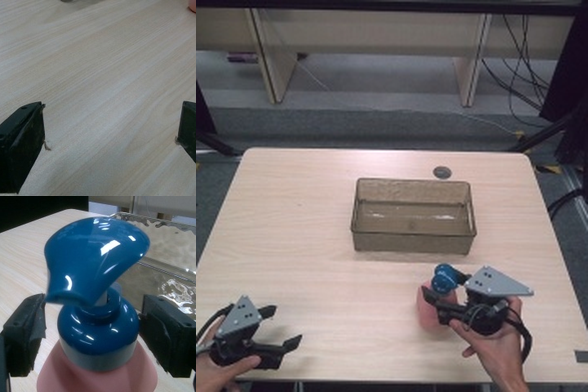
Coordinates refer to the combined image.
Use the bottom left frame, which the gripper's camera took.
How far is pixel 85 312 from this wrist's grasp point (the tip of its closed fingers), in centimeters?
5.1

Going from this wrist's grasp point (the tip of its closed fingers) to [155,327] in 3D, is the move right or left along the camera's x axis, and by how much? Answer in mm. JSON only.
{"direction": "right", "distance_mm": 31}

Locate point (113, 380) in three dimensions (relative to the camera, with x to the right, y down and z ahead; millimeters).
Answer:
(7, 40, 83)

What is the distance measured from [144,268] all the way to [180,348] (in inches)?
6.03

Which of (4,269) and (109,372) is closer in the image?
(109,372)

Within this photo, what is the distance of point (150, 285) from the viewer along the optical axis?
0.730ft

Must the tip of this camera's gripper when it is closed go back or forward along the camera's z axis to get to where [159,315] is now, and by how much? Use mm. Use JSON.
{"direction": "back", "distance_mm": 30}

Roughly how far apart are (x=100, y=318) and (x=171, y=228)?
0.32 metres

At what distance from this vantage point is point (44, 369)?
10.6cm

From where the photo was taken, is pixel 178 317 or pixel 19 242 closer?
pixel 178 317

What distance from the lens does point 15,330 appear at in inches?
2.46

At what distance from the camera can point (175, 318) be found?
0.241 feet

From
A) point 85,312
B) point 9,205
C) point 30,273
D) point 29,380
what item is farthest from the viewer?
point 9,205

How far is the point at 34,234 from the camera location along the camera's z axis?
0.48 metres

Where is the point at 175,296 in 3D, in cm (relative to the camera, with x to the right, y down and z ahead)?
(8.6, 0.2, 21.0)

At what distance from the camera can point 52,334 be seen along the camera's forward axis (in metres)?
0.23

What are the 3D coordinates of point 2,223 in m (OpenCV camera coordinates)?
(-0.558, -0.416, 0.980)

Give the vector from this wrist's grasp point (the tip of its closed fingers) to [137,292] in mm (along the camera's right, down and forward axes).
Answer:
(56, -8, 130)

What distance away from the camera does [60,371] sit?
0.296ft

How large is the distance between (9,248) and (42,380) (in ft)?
1.31

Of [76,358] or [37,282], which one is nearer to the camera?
[76,358]

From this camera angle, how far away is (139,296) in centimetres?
24.6

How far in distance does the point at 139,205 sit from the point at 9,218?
1.15 meters

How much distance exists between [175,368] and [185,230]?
0.30m

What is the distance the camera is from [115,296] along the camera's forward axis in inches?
2.62

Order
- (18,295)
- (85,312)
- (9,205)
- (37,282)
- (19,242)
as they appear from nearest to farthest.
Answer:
1. (85,312)
2. (18,295)
3. (37,282)
4. (19,242)
5. (9,205)

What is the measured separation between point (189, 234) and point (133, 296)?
0.16m
